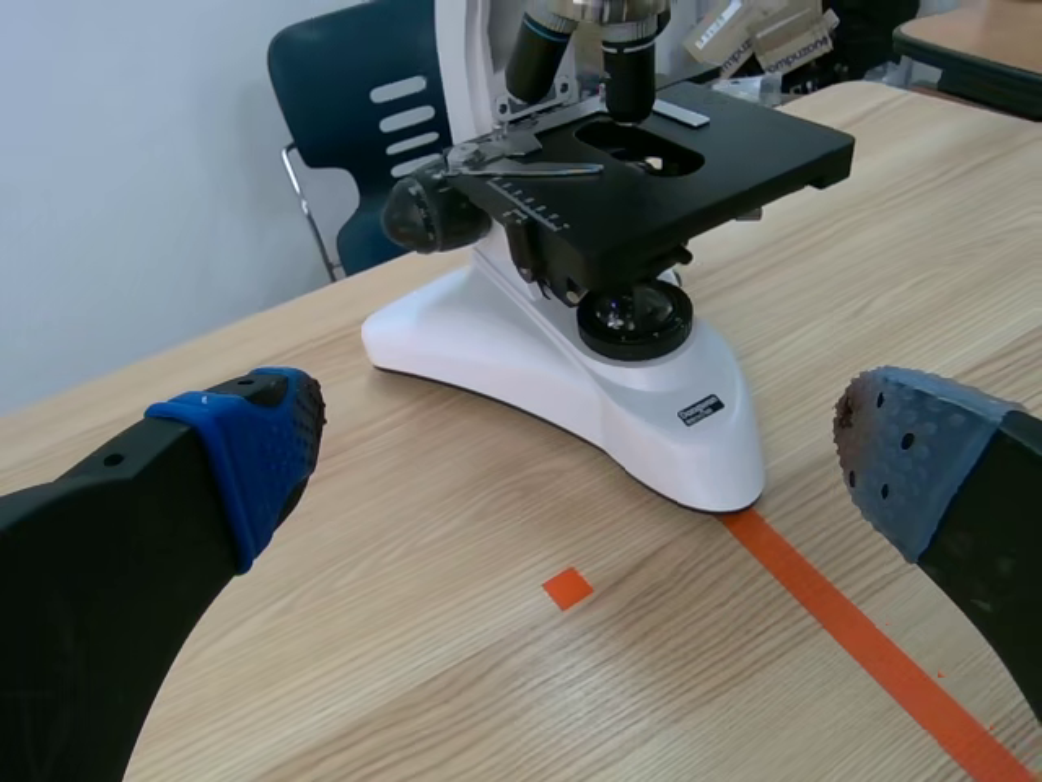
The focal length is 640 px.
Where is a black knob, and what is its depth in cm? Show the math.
Position in the image: (429, 219)
Edges: (399, 182), (457, 248)
Apparent size = √((457 - 399)² + (248 - 182)²) = 88 px
Real size ≈ 5.1 cm
Distance from the camera = focal length × real size / apparent size = 640 × 5.1 / 88 = 37.1 cm
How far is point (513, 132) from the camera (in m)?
0.319
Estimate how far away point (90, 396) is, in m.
0.524
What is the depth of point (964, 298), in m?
0.452
